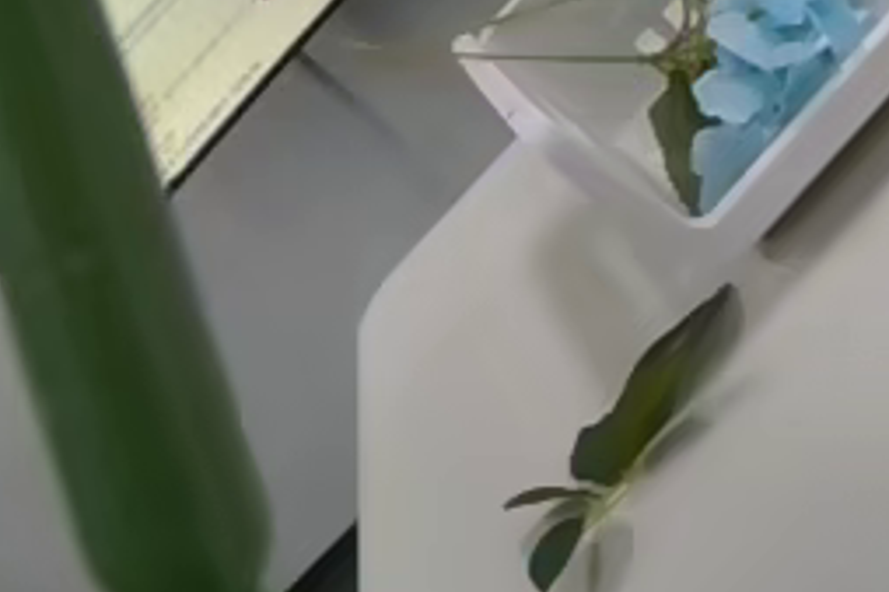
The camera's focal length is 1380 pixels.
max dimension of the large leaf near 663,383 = 10.5 centimetres
